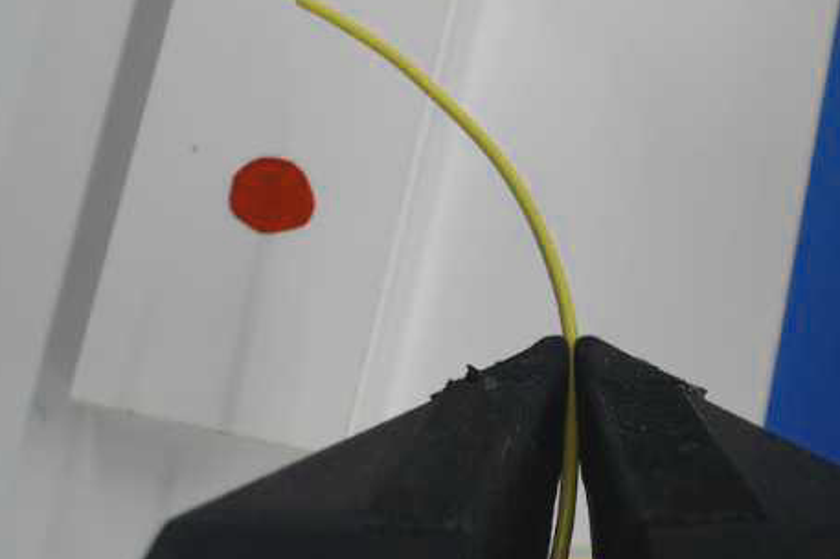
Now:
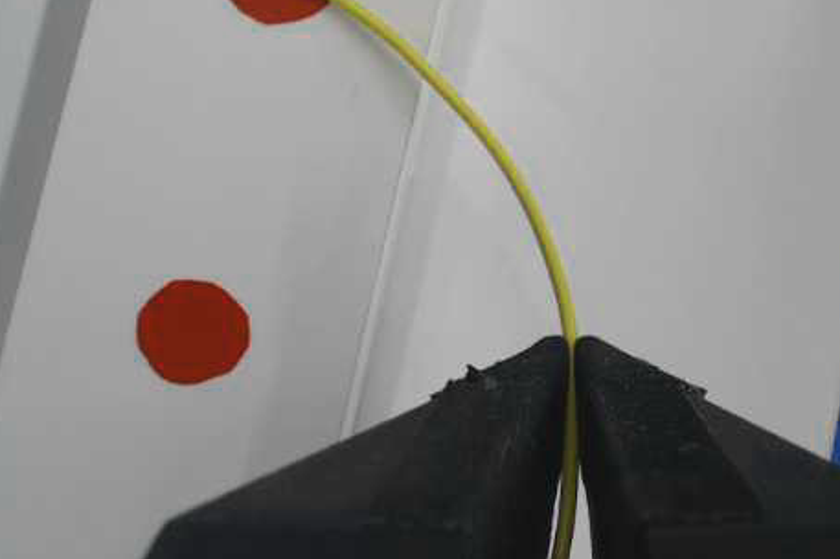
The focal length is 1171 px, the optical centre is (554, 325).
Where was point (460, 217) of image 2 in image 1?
out of view
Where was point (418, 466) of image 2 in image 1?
on the gripper
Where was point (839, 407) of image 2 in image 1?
[829, 27]
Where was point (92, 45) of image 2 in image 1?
out of view
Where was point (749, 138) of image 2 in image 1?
out of view
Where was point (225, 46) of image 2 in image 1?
out of view
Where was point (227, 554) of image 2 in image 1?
on the gripper
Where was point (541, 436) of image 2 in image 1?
on the gripper
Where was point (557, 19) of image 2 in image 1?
out of view
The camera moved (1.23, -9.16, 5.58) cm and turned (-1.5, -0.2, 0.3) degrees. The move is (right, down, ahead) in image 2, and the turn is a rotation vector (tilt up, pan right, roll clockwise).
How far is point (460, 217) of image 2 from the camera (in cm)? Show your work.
Match in image 1: out of view, so can't triangulate
Estimated depth ≈ 20.6 cm
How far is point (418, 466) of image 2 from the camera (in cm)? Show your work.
Match in image 1: it moves with the camera, so can't triangulate
Estimated depth ≈ 9.3 cm
